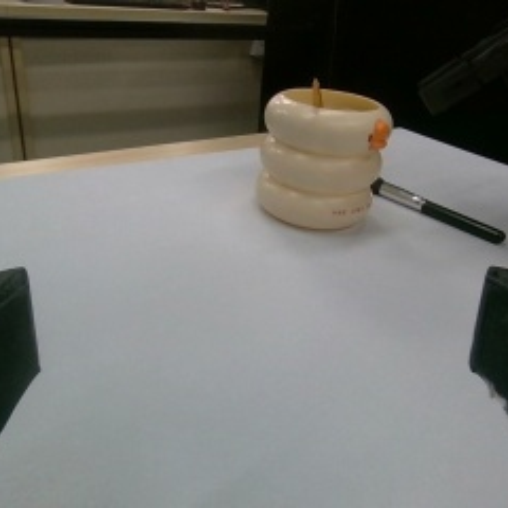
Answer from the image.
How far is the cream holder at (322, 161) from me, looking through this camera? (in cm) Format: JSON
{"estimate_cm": 35.4}
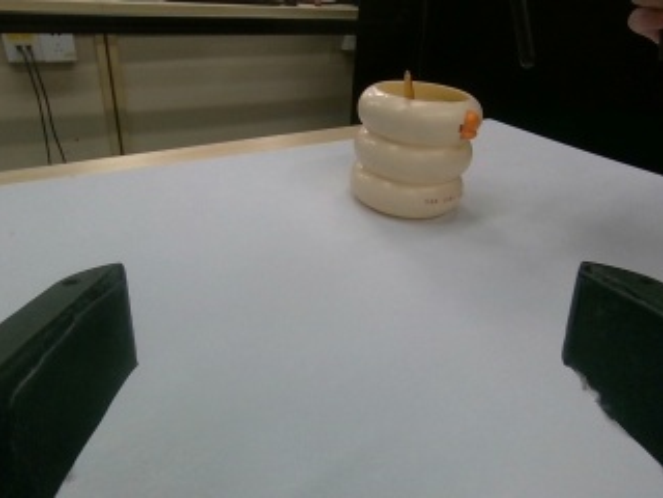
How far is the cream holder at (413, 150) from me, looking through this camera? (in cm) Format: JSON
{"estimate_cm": 35.5}
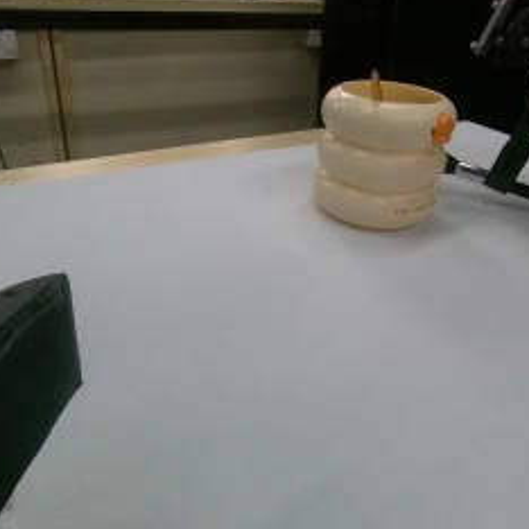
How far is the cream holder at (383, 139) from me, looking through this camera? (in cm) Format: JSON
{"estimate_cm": 34.9}
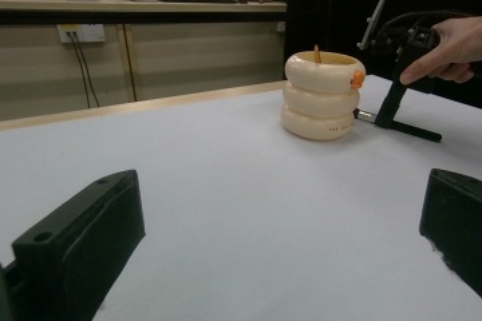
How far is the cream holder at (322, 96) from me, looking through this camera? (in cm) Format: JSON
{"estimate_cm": 35.5}
